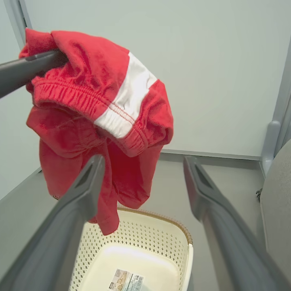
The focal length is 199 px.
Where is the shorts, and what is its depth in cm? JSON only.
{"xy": [80, 85], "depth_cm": 14.3}
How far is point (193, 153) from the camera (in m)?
0.875
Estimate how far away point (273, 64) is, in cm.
62.5
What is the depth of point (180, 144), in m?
0.879
